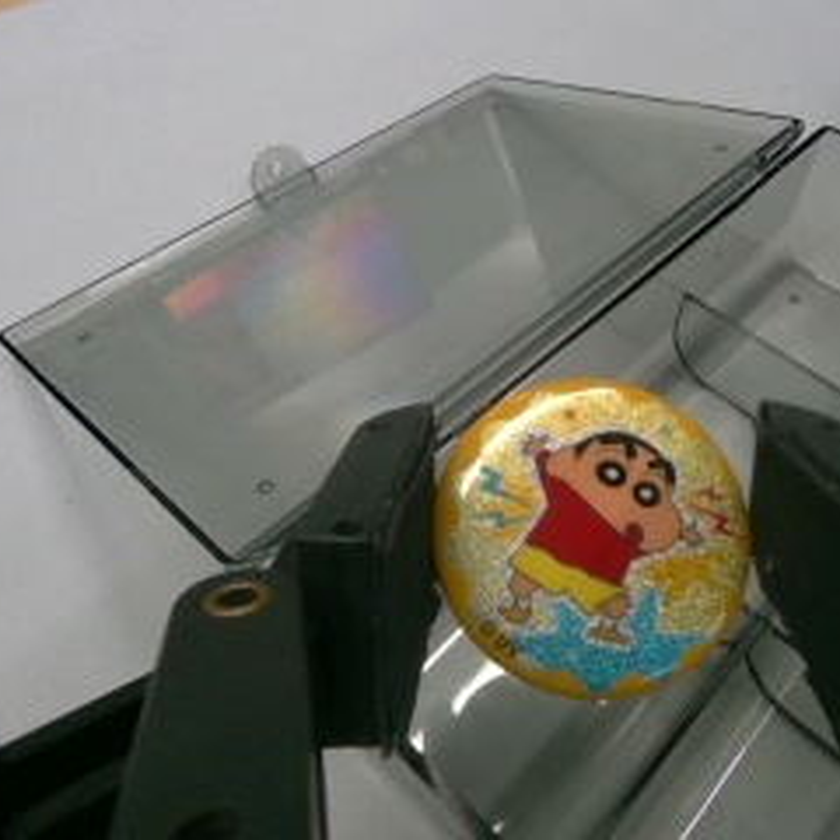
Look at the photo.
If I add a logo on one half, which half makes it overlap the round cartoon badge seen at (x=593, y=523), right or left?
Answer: right
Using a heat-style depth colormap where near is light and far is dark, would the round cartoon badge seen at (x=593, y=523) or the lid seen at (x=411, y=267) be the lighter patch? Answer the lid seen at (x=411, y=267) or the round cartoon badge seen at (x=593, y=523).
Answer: the round cartoon badge
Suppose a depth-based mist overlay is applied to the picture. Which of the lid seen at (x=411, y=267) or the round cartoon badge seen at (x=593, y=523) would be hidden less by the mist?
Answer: the round cartoon badge
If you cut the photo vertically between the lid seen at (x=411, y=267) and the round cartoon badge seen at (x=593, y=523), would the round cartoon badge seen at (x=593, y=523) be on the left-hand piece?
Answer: no
